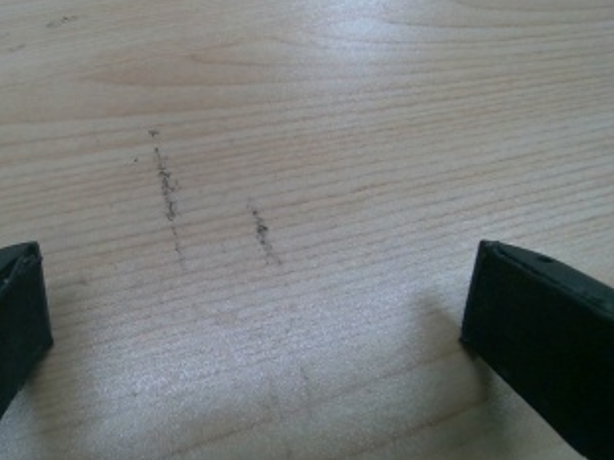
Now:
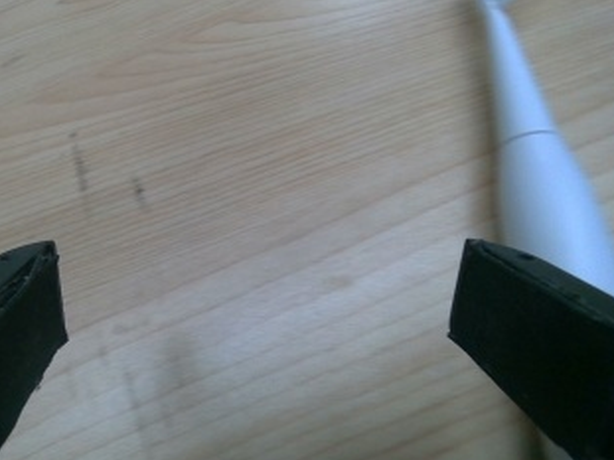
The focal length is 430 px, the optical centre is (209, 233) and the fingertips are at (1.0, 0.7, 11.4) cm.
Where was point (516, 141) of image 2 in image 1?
out of view
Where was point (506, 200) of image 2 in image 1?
out of view
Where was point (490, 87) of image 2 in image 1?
out of view
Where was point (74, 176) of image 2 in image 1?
[156, 194]
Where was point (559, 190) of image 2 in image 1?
out of view
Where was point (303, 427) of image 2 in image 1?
out of view
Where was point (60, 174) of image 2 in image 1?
[133, 188]
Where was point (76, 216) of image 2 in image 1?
[159, 256]
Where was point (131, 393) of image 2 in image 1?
out of view
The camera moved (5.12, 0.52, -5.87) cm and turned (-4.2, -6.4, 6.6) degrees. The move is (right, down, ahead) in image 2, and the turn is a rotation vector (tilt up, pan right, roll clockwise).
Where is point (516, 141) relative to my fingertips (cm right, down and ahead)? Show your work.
In image 1: out of view, so can't triangulate
Depth ≈ 13.3 cm
Right of the camera = (x − centre x) × depth ÷ focal length = (516 − 209) × 13.3 ÷ 430 = 9.5 cm
Down from the camera = (y − centre y) × depth ÷ focal length = (141 − 233) × 13.3 ÷ 430 = -2.8 cm
Offset = (right, down, depth) − fingertips = (9.5, -2.8, 13.3) − (1.0, 0.7, 11.4) = (8.5, -3.5, 1.9) cm
Between the fingers? no
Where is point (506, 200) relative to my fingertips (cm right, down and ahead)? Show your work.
In image 1: out of view, so can't triangulate
Depth ≈ 13.0 cm
Right of the camera = (x − centre x) × depth ÷ focal length = (506 − 209) × 13.0 ÷ 430 = 9.0 cm
Down from the camera = (y − centre y) × depth ÷ focal length = (200 − 233) × 13.0 ÷ 430 = -1.0 cm
Offset = (right, down, depth) − fingertips = (9.0, -1.0, 13.0) − (1.0, 0.7, 11.4) = (8.0, -1.7, 1.6) cm
Between the fingers? no
